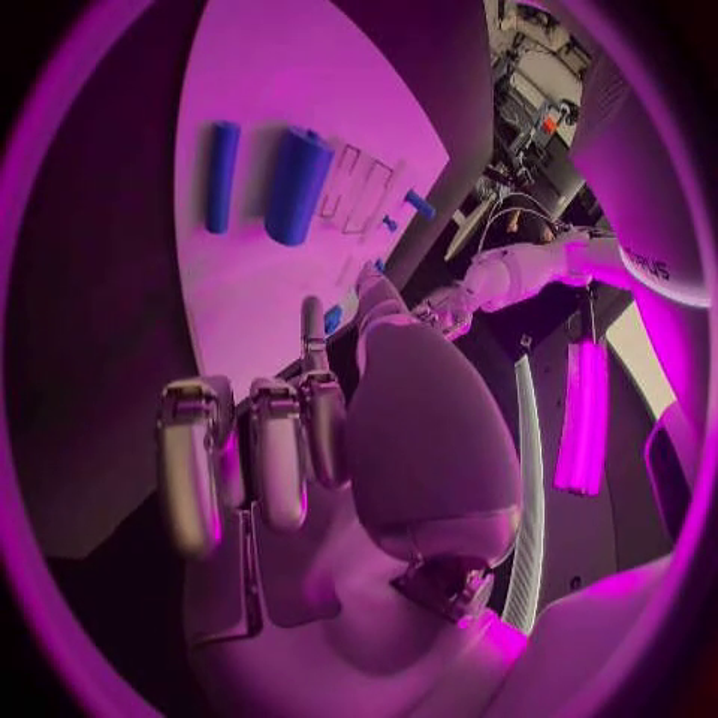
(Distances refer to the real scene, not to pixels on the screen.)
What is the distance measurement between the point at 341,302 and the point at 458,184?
0.40 meters

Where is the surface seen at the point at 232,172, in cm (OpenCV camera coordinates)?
(-6.3, -7.7, 7.5)

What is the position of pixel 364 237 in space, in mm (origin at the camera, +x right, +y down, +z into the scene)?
(14, -135, 258)

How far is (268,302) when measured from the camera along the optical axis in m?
0.20

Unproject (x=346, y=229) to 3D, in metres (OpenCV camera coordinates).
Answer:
(-0.008, -0.106, 0.188)

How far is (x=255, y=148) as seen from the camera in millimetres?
86

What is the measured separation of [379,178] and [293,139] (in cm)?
10.5

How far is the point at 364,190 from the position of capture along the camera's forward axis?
16.6 cm

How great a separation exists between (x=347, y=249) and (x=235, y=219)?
0.548 ft

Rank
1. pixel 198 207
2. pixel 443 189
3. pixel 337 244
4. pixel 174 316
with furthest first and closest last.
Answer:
pixel 443 189, pixel 337 244, pixel 174 316, pixel 198 207

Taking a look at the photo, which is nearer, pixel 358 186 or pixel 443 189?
pixel 358 186

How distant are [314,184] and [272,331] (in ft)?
0.59

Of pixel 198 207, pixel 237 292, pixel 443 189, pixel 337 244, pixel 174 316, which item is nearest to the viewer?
pixel 198 207

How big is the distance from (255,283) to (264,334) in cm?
8.0

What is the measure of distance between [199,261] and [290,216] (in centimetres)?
6.7

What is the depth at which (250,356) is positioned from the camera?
0.24 metres

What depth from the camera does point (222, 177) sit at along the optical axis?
73 mm

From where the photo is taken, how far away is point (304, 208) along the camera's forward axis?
111mm

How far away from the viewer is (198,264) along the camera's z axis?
0.350 feet

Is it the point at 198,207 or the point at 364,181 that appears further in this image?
the point at 364,181

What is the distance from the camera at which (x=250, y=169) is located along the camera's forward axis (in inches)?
3.67

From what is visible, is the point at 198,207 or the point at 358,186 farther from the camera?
the point at 358,186

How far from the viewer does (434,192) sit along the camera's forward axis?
33.0 centimetres
